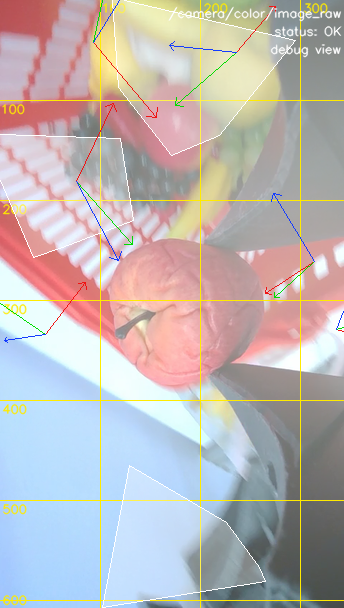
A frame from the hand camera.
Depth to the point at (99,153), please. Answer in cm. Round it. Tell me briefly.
About 30 cm.

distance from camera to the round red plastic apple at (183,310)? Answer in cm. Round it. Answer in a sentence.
It's roughly 11 cm from the lens.

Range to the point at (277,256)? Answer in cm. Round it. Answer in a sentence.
That's 27 cm.

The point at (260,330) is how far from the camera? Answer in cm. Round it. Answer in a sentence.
The depth is 22 cm.

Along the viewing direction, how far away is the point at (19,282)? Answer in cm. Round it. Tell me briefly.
Somewhere near 66 cm.

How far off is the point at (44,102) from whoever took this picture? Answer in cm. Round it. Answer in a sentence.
Its depth is about 32 cm.

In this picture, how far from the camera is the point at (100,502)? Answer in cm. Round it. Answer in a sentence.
I'd say 68 cm.

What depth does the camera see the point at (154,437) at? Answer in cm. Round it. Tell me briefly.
Somewhere near 82 cm.

